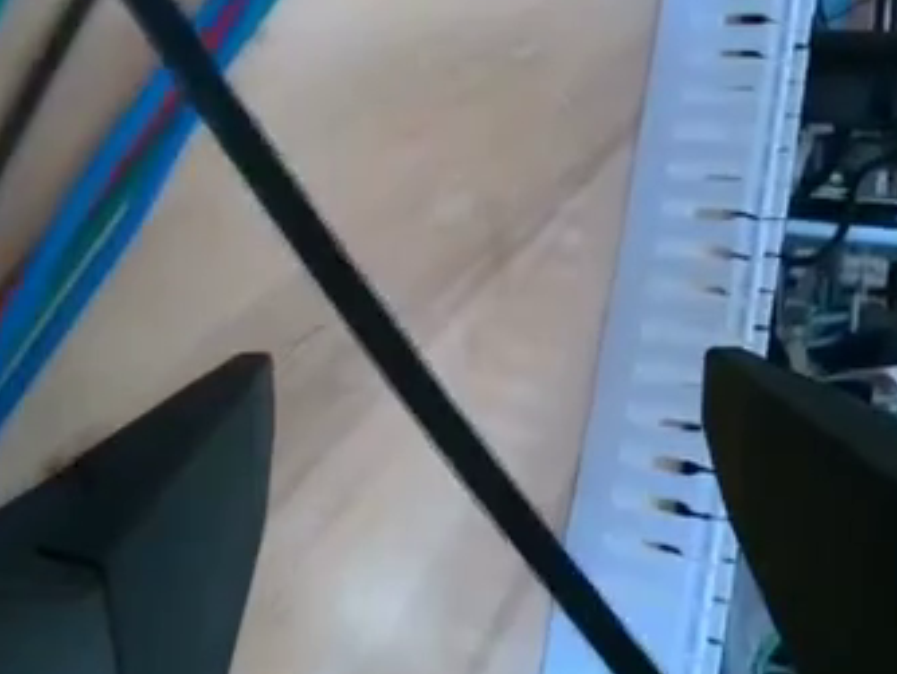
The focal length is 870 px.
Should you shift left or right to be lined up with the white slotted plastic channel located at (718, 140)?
The answer is right.
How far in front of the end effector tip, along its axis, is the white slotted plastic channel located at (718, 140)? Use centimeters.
Roughly 19.6 centimeters.
